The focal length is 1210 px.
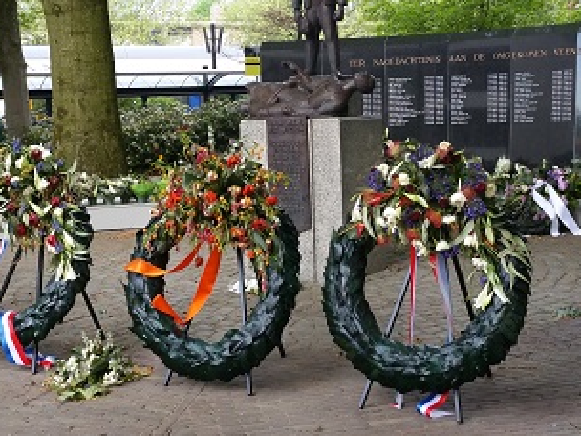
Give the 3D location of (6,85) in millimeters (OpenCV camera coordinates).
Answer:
(-5545, -2595, 23670)

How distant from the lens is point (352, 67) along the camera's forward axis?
1767 centimetres

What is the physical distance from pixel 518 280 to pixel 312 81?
5.43 metres

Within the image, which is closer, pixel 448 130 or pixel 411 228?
pixel 411 228

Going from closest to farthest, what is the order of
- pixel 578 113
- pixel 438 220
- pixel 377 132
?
1. pixel 438 220
2. pixel 377 132
3. pixel 578 113

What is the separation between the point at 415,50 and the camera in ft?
56.2

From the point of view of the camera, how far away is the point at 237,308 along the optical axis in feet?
35.5

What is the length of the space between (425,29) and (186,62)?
46.8 ft

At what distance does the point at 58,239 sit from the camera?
8.95 m

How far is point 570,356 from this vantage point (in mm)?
8647

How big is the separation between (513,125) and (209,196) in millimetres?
8921

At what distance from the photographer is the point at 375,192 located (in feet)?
24.6

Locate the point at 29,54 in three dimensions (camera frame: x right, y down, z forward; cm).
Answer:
(-843, -528, 3916)

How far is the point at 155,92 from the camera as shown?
37422 mm

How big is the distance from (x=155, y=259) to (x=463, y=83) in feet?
29.5

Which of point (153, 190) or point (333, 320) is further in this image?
point (153, 190)

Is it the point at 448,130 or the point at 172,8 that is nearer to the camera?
the point at 448,130

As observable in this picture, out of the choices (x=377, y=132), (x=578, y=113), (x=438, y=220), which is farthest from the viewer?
(x=578, y=113)

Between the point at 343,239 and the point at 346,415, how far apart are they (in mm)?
1144

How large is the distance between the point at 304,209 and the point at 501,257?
5.14 metres

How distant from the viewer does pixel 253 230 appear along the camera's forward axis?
826 cm

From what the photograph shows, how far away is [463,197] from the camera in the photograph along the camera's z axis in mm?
7084

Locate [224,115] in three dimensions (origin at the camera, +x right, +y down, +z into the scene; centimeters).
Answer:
(-135, -210, 2487)
